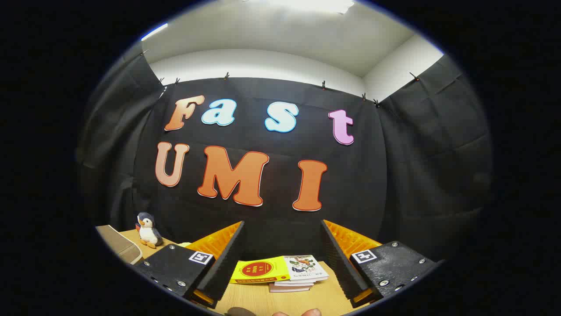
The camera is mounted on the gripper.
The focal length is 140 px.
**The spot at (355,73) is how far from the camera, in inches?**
67in, roughly.

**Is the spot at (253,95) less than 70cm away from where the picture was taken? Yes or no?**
no

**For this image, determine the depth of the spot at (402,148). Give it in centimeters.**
84cm or so.

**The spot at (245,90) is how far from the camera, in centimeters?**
96cm, roughly.

